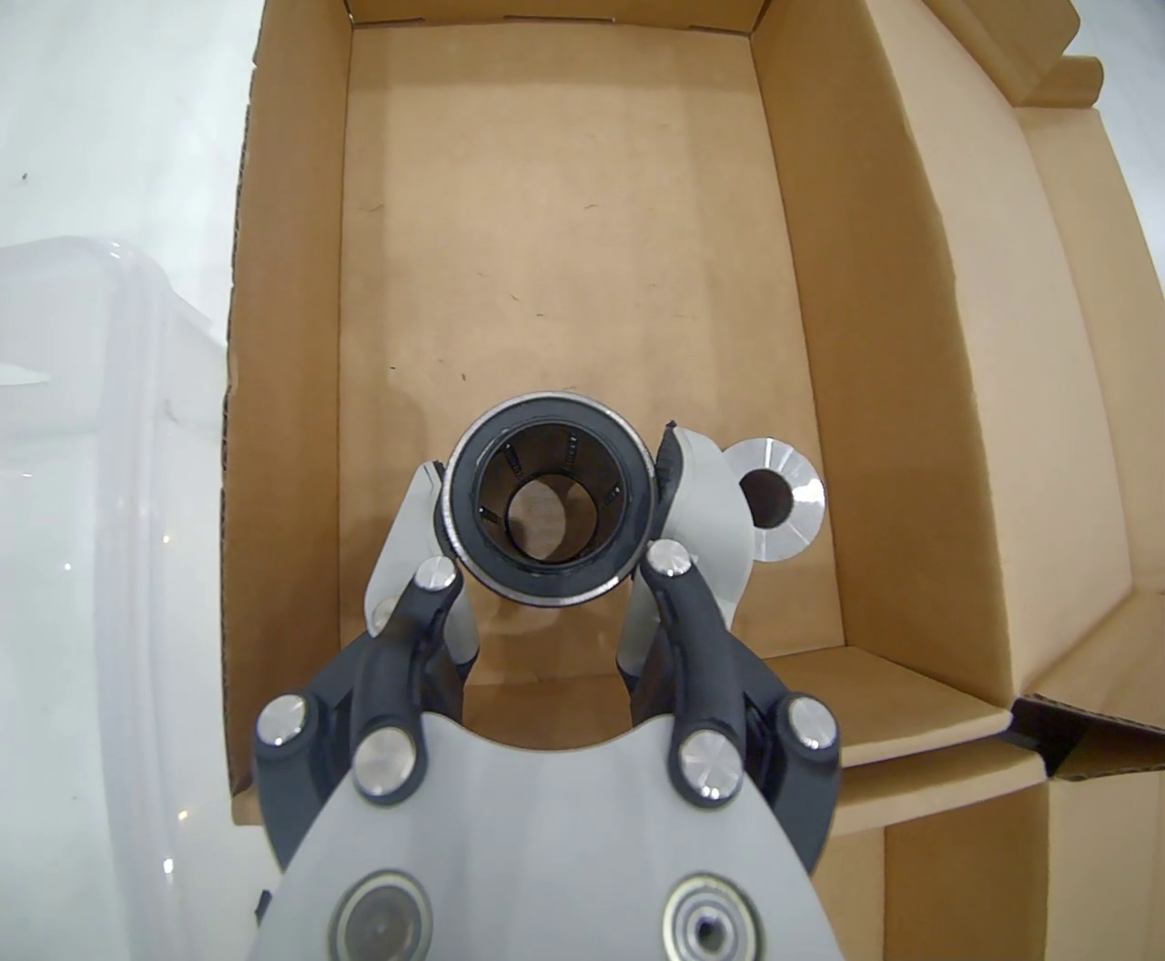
A gripper closing on the cylindrical bearing near (548, 491) needs an opening of about 0.051 m.
